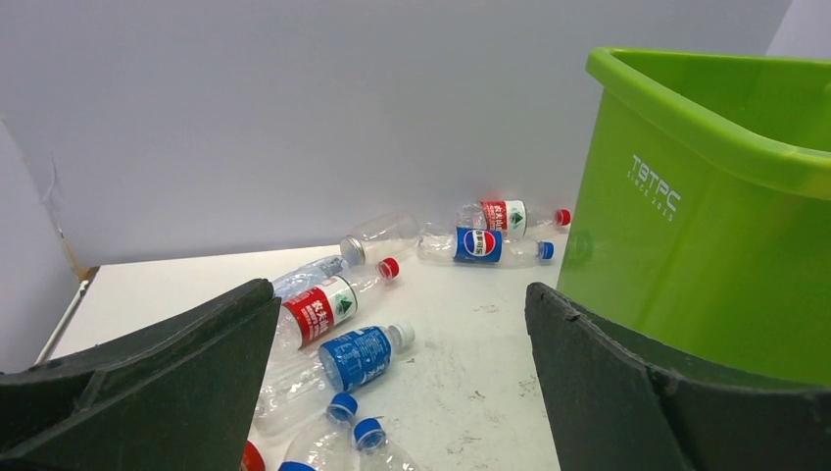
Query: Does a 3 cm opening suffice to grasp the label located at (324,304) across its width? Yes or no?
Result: no
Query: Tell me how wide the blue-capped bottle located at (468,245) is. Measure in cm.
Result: Probably around 5.8 cm.
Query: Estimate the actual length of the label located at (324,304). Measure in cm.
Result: About 8.5 cm, I think.
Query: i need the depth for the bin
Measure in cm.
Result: Its depth is about 27.7 cm.
